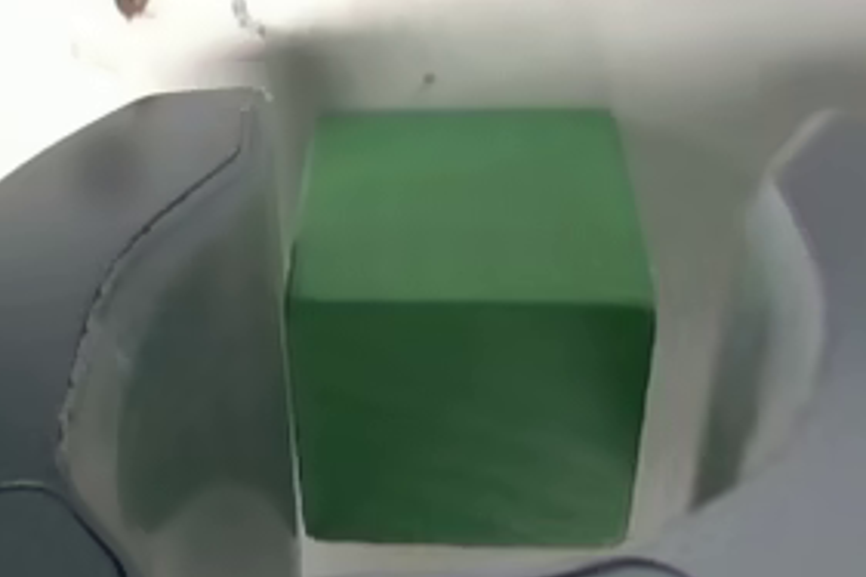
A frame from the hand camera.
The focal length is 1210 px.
### width of the green cube? [centimeters] Return JSON.
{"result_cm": 3.6}

### Quick one: depth of the green cube? [centimeters] Return JSON.
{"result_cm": 11.9}

